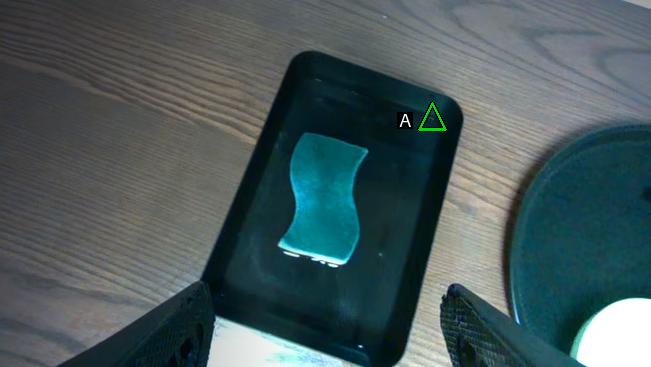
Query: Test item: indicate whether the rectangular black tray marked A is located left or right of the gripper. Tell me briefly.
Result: Confirmed: right.
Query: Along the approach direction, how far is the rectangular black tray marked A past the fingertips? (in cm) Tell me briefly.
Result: Approx. 29.0 cm.
